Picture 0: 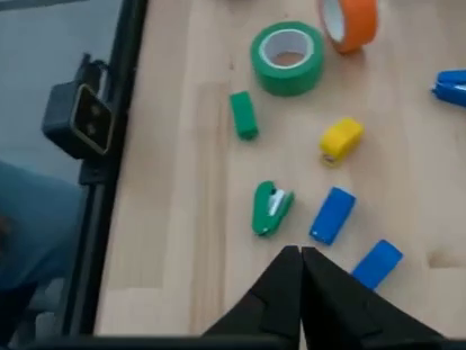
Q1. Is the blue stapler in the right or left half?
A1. right

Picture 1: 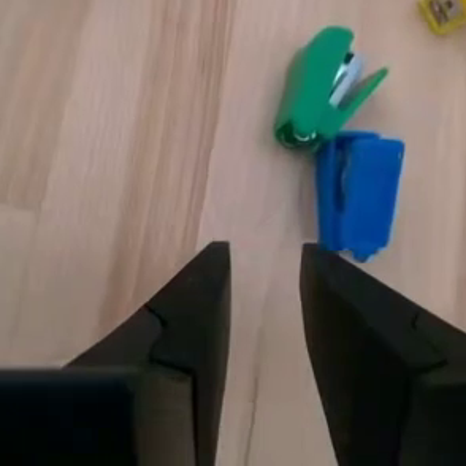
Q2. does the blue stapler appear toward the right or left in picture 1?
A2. right

